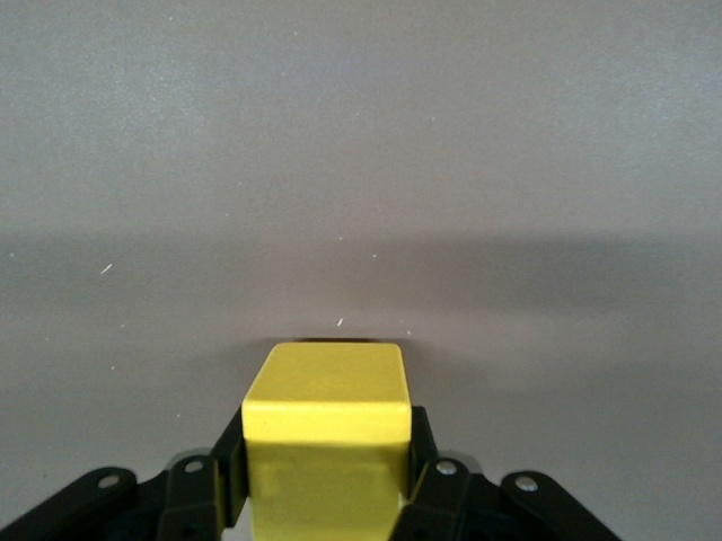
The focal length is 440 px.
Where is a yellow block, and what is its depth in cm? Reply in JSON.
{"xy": [327, 405], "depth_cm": 12.9}
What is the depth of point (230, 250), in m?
0.176
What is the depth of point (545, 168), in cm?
16.6
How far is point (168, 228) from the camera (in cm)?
17.5
